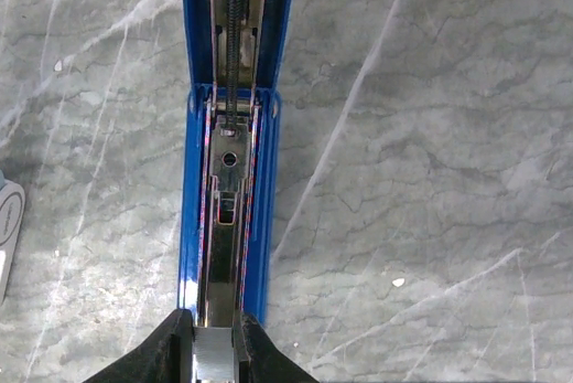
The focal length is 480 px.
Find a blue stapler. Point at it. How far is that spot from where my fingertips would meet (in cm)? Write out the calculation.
Where the fingertips would meet: at (212, 321), depth ≈ 14.9 cm
Blue stapler: at (237, 27), depth ≈ 12.1 cm
Forward = object depth - fingertip depth = 12.1 - 14.9 = -2.8 cm
Right of the fingertips ≈ 0.7 cm
Down from the fingertips ≈ -7.8 cm
Total distance = √(forward² + right² + down²) = √((-2.8)² + 0.7² + (-7.8)²) = 8.3 cm
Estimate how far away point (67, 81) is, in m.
0.168
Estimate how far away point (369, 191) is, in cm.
17.7
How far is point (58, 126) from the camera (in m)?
0.173
